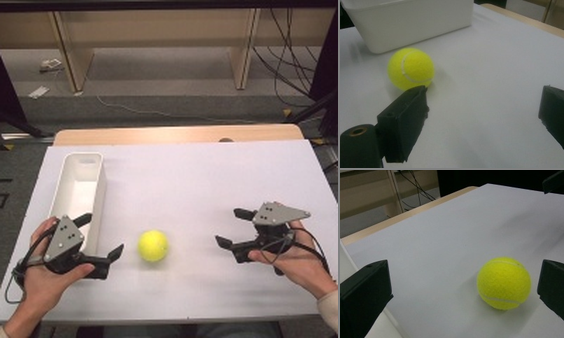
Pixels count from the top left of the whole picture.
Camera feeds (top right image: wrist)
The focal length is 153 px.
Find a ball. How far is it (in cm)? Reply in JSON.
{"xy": [410, 69], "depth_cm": 20.1}
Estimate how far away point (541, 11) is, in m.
2.312
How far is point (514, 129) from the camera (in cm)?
19.9
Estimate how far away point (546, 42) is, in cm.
36.0
